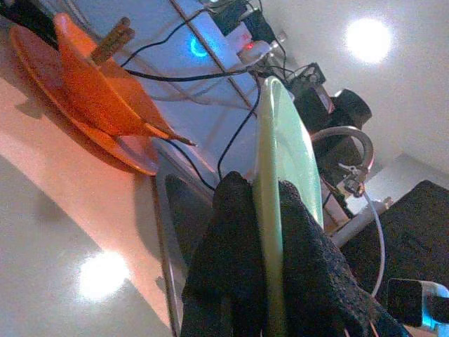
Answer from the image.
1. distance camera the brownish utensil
The brownish utensil sits about 22cm away.
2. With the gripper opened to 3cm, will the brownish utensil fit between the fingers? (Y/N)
Y
